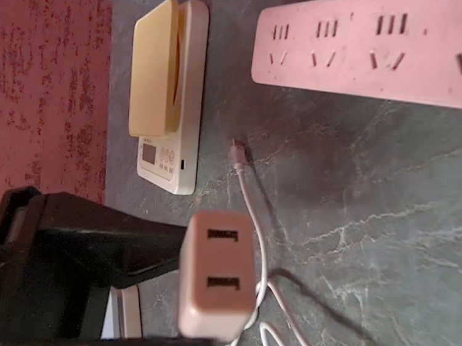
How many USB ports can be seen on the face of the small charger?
Two ports.
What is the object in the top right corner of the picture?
It is a pink power strip.
Find the true width of the pale pink charger cube at (x=216, y=273). Answer in inches. No need to be exact. Number only.
1
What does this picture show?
A black gripper is beside a pale pink USB charger on a dark grey marbled surface, with a white cable, a pink power strip and a small scale with a yellow object on it nearby.
What's the z-distance of the pale pink charger cube at (x=216, y=273) from the camera, in inches? No need to be exact. Number only.
6
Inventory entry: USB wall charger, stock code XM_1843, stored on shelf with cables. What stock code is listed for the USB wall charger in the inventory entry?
The stock code listed is XM_1843.
